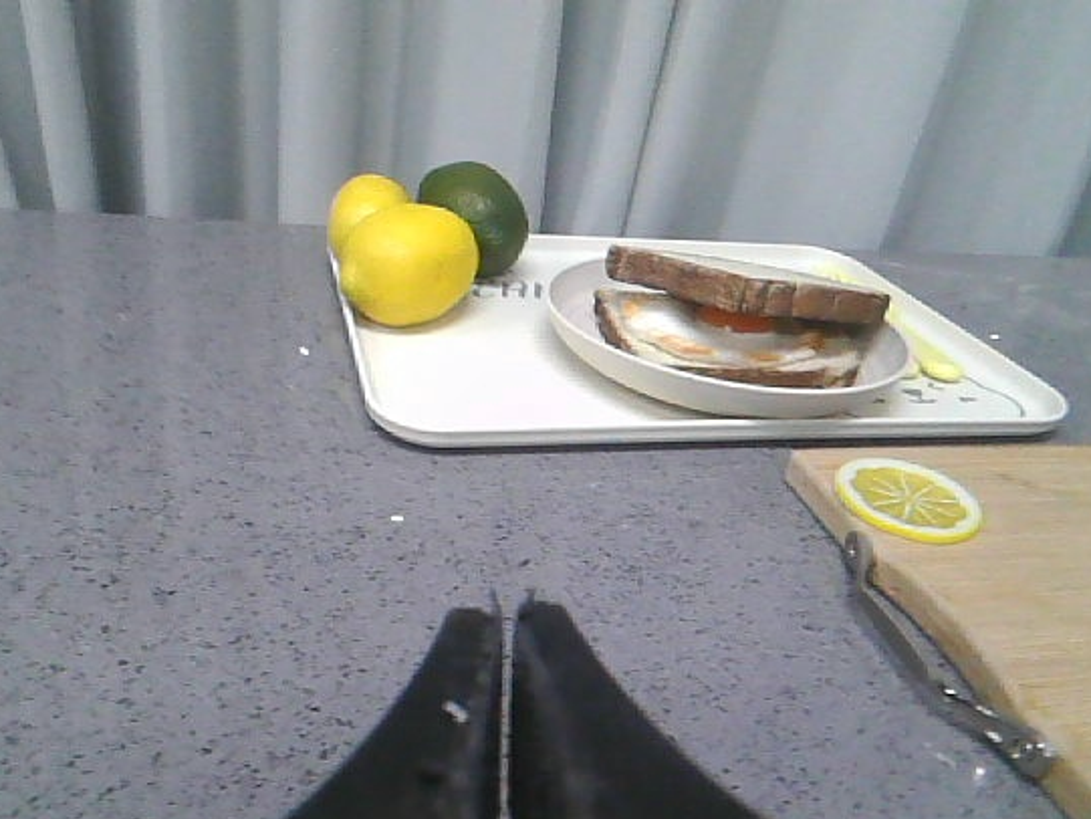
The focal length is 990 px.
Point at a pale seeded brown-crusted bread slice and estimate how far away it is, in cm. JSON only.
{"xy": [729, 283], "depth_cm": 47.5}
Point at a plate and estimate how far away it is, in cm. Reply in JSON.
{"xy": [706, 394], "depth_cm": 46.5}
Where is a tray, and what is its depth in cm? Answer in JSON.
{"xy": [487, 374], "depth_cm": 50.8}
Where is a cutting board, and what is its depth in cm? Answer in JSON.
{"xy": [1033, 606], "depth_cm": 36.2}
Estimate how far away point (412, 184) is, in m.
0.71
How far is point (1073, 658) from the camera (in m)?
0.34
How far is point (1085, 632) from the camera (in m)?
0.35
